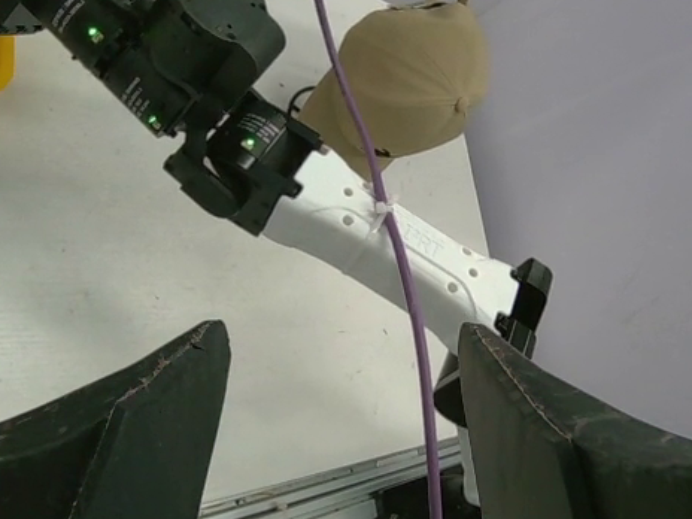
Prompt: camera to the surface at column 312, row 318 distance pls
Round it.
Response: 0.70 m

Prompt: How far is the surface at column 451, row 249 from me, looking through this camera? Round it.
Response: 0.41 m

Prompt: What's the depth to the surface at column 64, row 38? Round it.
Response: 0.36 m

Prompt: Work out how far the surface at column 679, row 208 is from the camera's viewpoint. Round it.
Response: 0.80 m

